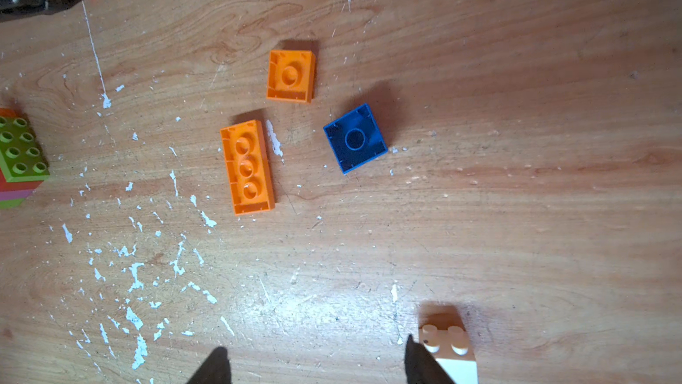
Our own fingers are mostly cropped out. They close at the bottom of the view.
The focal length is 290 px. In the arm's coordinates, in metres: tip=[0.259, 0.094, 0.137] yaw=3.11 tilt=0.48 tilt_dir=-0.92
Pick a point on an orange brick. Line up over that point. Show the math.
Orange brick: at (243, 139)
Going straight down, the gripper lands at: (373, 251)
Error right in the image ≈ -0.096 m
Error up in the image ≈ 0.076 m
Image right, in the arm's axes = (cos(yaw), sin(yaw)) = (cos(3.11), sin(3.11)) = (-1.000, 0.032)
Image up, in the arm's axes = (-sin(yaw), cos(yaw)) = (-0.032, -1.000)
Move = error right × image right + error up × image up = -0.096 × (-1.000, 0.032) + 0.076 × (-0.032, -1.000) = (0.094, -0.079) m
New position = tip + move = (0.259, 0.094) + (0.094, -0.079) = (0.353, 0.015) m
Length of the move = √(0.094² + (-0.079)²) = 0.123 m
Already lined up (within 0.02 m)? 0.123 ≥ 0.02, so no
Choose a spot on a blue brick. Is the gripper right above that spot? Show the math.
Blue brick: at (354, 135)
Going straight down, the gripper lands at: (373, 251)
Error right in the image ≈ -0.011 m
Error up in the image ≈ 0.077 m
Image right, in the arm's axes = (cos(yaw), sin(yaw)) = (cos(3.11), sin(3.11)) = (-1.000, 0.032)
Image up, in the arm's axes = (-sin(yaw), cos(yaw)) = (-0.032, -1.000)
Move = error right × image right + error up × image up = -0.011 × (-1.000, 0.032) + 0.077 × (-0.032, -1.000) = (0.009, -0.077) m
New position = tip + move = (0.259, 0.094) + (0.009, -0.077) = (0.268, 0.017) m
Length of the move = √(0.009² + (-0.077)²) = 0.078 m
Lined up (within 0.02 m)? 0.078 ≥ 0.02, so no
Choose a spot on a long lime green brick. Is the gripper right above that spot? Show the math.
Long lime green brick: at (10, 135)
Going straight down, the gripper lands at: (373, 251)
Error right in the image ≈ -0.357 m
Error up in the image ≈ 0.082 m
Image right, in the arm's axes = (cos(yaw), sin(yaw)) = (cos(3.11), sin(3.11)) = (-1.000, 0.032)
Image up, in the arm's axes = (-sin(yaw), cos(yaw)) = (-0.032, -1.000)
Move = error right × image right + error up × image up = -0.357 × (-1.000, 0.032) + 0.082 × (-0.032, -1.000) = (0.354, -0.093) m
New position = tip + move = (0.259, 0.094) + (0.354, -0.093) = (0.613, 0.001) m
Length of the move = √(0.354² + (-0.093)²) = 0.366 m
Lined up (within 0.02 m)? 0.366 ≥ 0.02, so no
